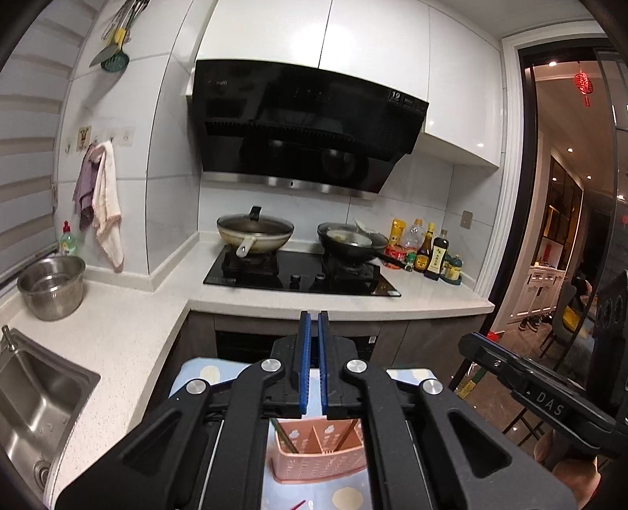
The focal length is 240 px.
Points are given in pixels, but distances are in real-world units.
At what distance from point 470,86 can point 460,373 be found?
5.029 ft

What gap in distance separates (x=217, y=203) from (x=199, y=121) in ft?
1.58

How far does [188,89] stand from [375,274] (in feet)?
3.50

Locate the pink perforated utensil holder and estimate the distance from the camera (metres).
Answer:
(319, 460), 0.246 metres

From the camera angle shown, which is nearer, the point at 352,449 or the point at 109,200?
the point at 352,449

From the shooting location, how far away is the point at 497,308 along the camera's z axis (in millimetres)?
993

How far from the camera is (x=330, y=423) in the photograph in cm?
31.0

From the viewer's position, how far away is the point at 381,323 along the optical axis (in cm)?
84.2

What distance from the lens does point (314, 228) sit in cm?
128.4

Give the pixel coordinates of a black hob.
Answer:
[301,274]

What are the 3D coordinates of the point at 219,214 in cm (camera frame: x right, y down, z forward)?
(-48.9, -20.6, 118.0)

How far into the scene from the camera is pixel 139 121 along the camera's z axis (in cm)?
48.6

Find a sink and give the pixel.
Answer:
(31, 397)

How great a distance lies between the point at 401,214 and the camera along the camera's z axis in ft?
4.38

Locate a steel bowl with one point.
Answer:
[52, 285]

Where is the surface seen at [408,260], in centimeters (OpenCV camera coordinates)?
(50.6, 3.2, 123.8)

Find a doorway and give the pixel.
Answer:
(567, 235)

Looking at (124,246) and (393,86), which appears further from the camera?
(393,86)

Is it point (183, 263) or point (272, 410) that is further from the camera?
point (183, 263)

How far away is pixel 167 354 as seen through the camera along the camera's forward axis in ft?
1.57

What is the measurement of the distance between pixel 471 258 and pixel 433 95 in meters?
0.85

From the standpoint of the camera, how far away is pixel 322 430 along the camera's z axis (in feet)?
1.02
